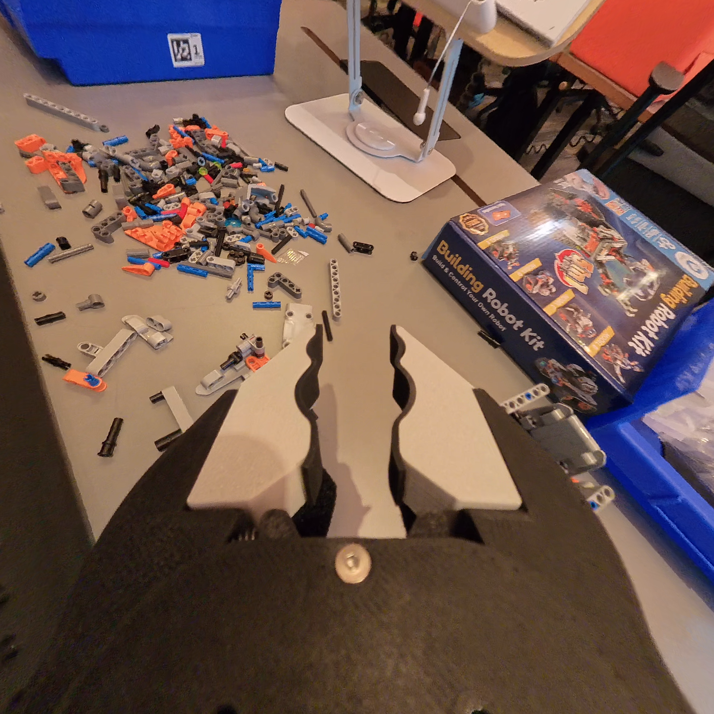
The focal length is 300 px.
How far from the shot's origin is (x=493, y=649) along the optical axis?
1.61 inches

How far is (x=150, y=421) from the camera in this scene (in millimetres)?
202

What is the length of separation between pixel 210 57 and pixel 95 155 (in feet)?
0.757

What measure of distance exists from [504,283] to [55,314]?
35.8 centimetres

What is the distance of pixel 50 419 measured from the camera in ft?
0.600

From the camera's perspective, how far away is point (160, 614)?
0.044 m

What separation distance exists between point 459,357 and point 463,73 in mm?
2658

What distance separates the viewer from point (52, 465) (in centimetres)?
16.9

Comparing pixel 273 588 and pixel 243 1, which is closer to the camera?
pixel 273 588

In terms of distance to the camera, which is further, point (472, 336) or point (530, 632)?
point (472, 336)

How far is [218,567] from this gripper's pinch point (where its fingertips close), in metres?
0.117

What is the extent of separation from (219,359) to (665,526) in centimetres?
38.4

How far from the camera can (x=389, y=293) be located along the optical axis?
0.310m

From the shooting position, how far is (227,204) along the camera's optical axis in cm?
30.7

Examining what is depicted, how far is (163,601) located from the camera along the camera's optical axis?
45 mm

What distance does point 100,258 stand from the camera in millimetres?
249

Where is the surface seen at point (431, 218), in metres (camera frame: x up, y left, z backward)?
(0.180, -0.097, -0.389)

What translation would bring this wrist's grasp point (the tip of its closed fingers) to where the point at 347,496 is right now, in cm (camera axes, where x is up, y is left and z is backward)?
(-11.2, 0.7, -5.7)

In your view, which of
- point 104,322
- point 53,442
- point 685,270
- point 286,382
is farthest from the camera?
point 685,270

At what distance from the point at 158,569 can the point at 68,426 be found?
0.663ft

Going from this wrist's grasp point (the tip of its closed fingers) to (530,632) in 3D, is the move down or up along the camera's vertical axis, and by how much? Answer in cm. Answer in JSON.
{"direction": "down", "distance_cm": 5.4}

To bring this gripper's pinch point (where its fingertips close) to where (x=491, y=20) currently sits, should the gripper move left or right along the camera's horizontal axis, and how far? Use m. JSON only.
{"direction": "right", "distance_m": 0.115}

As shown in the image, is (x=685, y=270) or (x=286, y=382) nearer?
(x=286, y=382)

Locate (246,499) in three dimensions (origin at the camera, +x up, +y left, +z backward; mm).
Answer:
(-30, 23, -63)

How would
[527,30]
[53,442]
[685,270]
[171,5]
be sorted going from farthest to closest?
[685,270]
[171,5]
[527,30]
[53,442]

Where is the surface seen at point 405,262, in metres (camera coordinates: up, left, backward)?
(0.106, -0.055, -0.337)

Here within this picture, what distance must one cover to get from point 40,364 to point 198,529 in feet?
0.770
